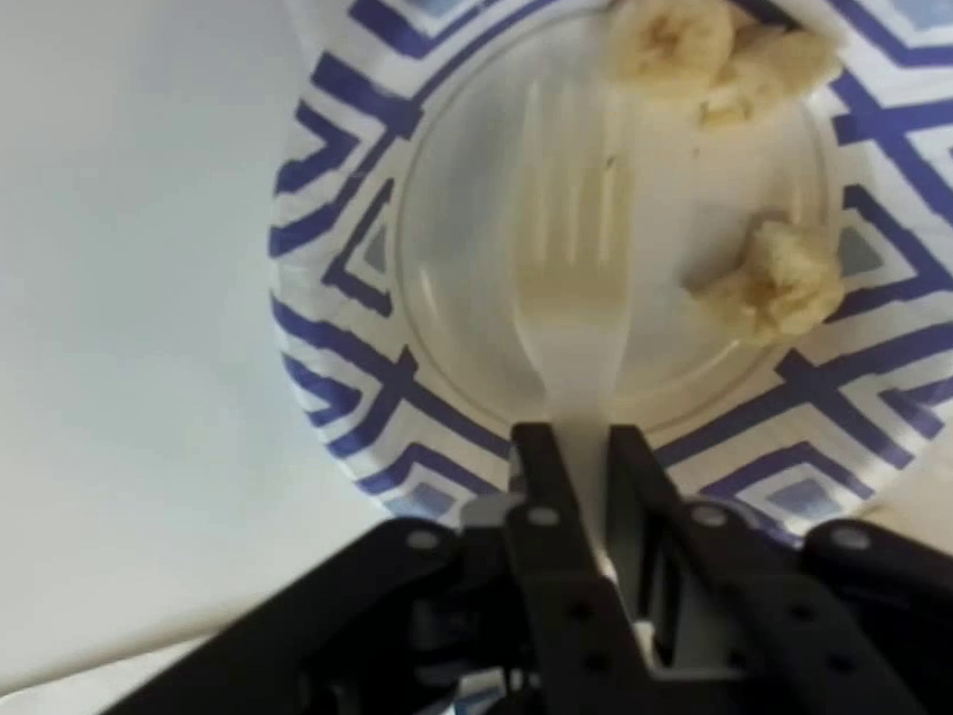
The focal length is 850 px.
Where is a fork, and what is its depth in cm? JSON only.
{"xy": [575, 171], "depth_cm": 18.0}
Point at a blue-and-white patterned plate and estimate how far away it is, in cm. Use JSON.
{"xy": [899, 163], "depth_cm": 17.0}
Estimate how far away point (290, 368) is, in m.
0.170
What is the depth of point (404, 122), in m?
0.170
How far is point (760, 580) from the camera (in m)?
0.104
